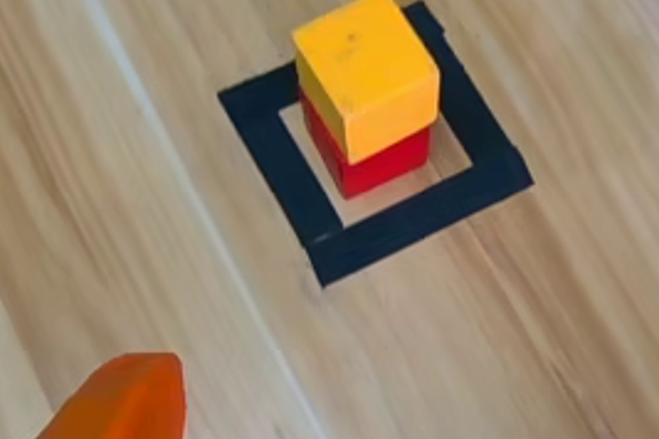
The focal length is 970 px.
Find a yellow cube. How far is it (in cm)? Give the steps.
Position in the image: (366, 75)
Edge pixels: (334, 12), (401, 139)
Apparent size = sqrt((401 - 334)**2 + (139 - 12)**2) = 144 px
Actual size ~ 5.2 cm
Depth = focal length * actual size / apparent size = 970 * 5.2 / 144 = 35.0 cm
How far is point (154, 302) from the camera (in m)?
0.400
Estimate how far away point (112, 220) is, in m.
0.408
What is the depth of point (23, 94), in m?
0.422
